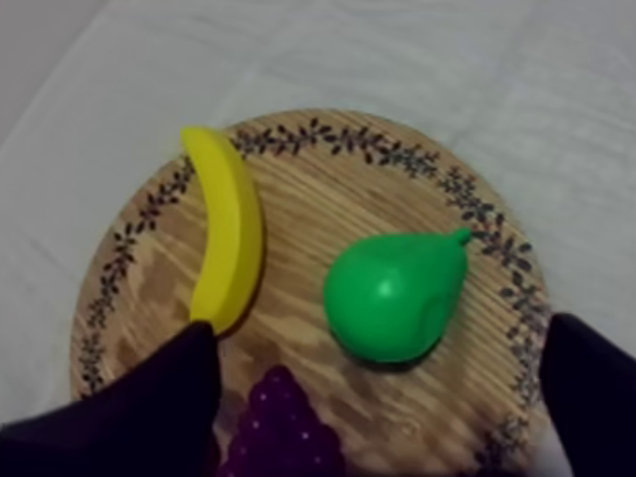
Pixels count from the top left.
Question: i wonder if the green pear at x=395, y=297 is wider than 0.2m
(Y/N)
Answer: N.

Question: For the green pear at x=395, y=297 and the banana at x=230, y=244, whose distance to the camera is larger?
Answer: The banana.

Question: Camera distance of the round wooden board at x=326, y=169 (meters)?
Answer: 0.359m.

